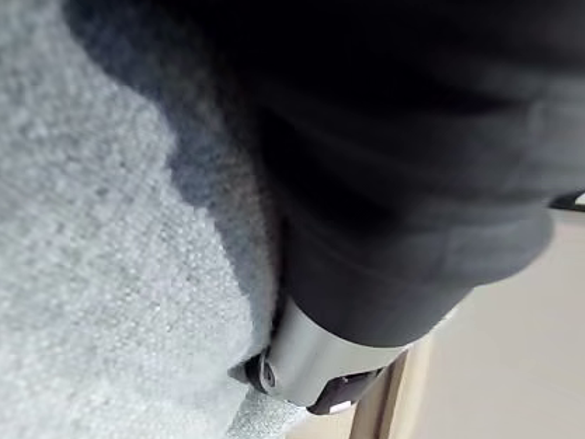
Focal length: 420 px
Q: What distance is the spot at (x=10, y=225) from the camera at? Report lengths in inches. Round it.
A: 2 in
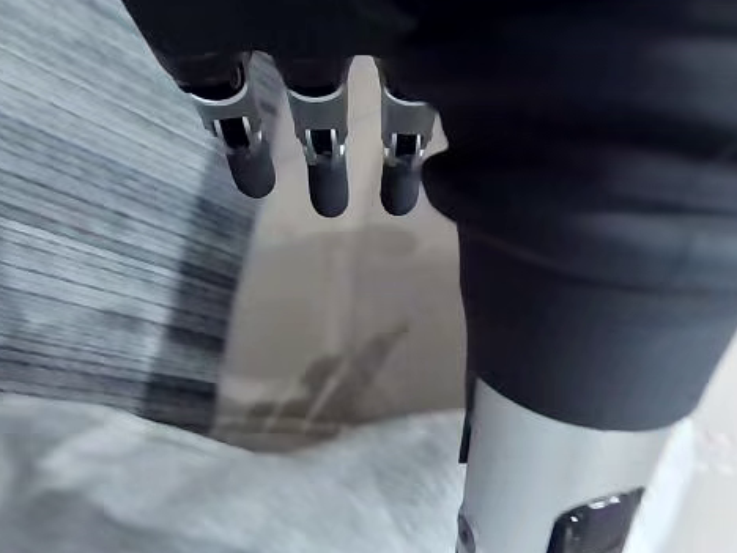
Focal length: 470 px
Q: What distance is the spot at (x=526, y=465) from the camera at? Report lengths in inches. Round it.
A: 3 in
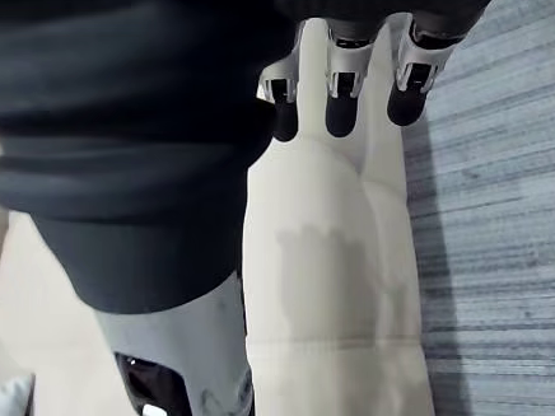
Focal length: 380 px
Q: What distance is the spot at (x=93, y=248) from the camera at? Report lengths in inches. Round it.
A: 2 in
